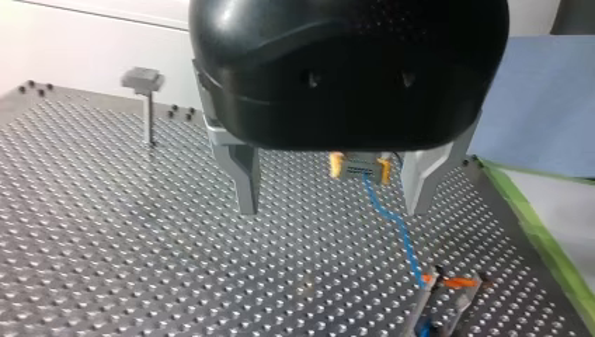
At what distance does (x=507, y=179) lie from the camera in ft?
2.490

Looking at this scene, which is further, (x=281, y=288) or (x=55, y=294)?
(x=281, y=288)

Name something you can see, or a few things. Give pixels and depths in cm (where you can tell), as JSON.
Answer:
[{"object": "connector", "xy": [359, 169], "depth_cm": 46.1}, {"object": "clip", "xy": [442, 287]}]

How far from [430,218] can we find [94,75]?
93.2cm

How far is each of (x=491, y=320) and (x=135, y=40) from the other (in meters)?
1.009

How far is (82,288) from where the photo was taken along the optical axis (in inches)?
15.16

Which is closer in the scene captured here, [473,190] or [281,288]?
[281,288]

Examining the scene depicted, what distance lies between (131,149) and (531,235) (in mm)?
580

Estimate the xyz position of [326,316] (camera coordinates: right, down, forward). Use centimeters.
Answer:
(2.3, 12.9, 40.8)

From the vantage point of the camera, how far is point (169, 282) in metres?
0.409

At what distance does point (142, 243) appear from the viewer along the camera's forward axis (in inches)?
17.64

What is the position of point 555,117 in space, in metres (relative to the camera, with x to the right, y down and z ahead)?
(0.567, -0.145, 0.961)

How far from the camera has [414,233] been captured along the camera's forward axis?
1.821 feet

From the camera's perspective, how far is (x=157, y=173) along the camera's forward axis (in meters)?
0.568

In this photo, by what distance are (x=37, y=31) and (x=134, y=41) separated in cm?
24.0

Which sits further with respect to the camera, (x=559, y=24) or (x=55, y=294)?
(x=559, y=24)

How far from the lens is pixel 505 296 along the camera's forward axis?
0.480 metres

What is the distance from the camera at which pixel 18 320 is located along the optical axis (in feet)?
1.132
